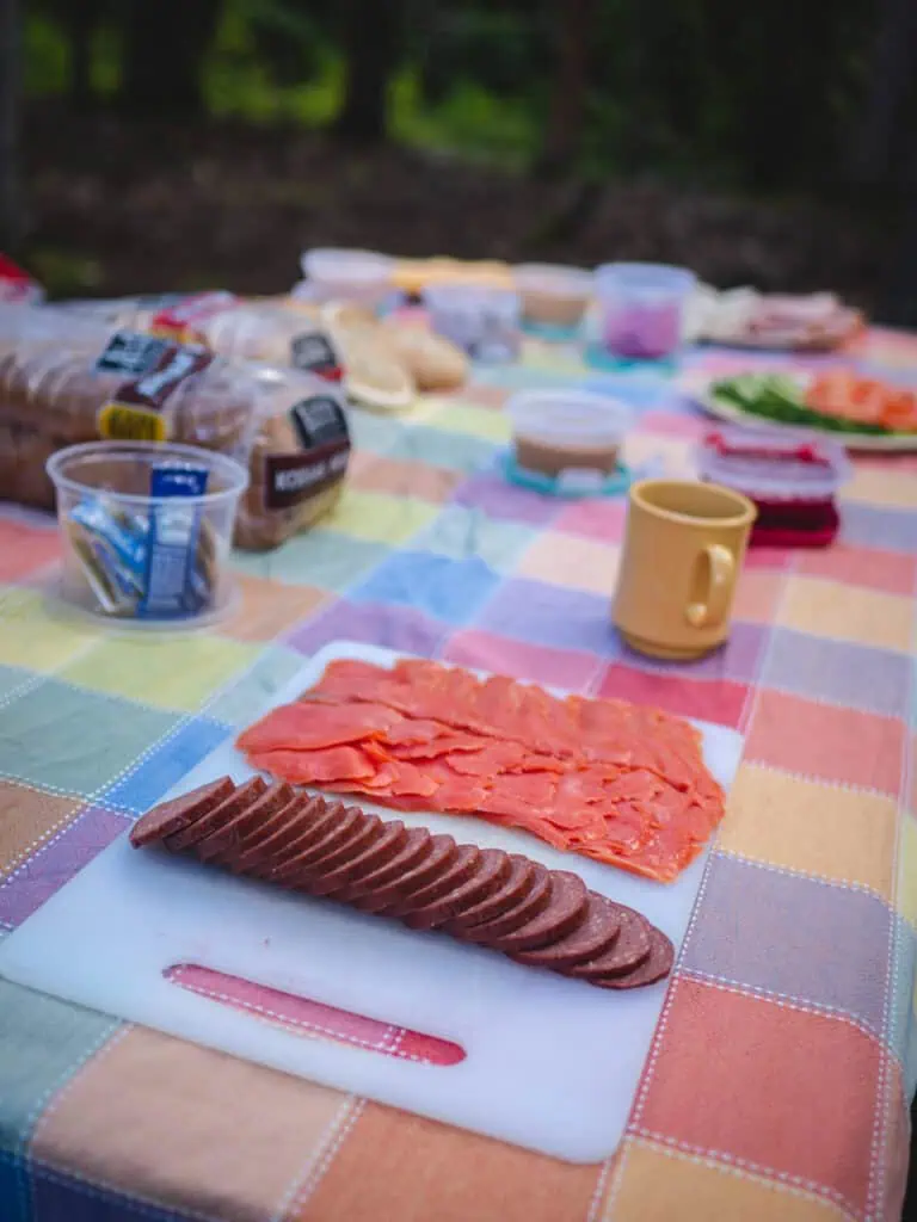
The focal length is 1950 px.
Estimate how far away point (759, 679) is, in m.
1.18
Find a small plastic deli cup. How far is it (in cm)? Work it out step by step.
Position in the image: (146, 531)
Edges: (87, 444), (207, 619)
Size in pixels = sqrt((207 - 87)**2 + (619 - 444)**2) = 212 px
Actual size ~ 12.7 cm
Distance from the camera = focal length * actual size / size in pixels = 1950 * 12.7 / 212 = 116.8 cm
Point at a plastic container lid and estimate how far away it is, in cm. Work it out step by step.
Position in the image: (774, 464)
Edges: (697, 455), (851, 474)
Size in pixels = sqrt((851 - 697)**2 + (474 - 455)**2) = 155 px
Actual size ~ 11.1 cm
Distance from the camera = focal length * actual size / size in pixels = 1950 * 11.1 / 155 = 139.6 cm
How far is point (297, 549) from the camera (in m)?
1.29
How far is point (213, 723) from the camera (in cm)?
107.0
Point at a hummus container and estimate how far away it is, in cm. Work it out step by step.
Position in the image: (567, 431)
Edges: (512, 427), (623, 436)
Size in pixels = sqrt((623 - 512)**2 + (436 - 427)**2) = 111 px
Actual size ~ 8.2 cm
Distance from the camera = focal length * actual size / size in pixels = 1950 * 8.2 / 111 = 144.1 cm
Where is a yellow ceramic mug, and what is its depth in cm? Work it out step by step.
Position in the image: (679, 566)
Edges: (662, 656), (697, 482)
Size in pixels = sqrt((697 - 662)**2 + (656 - 482)**2) = 177 px
Actual size ~ 10.7 cm
Distance from the camera = focal length * actual size / size in pixels = 1950 * 10.7 / 177 = 117.9 cm
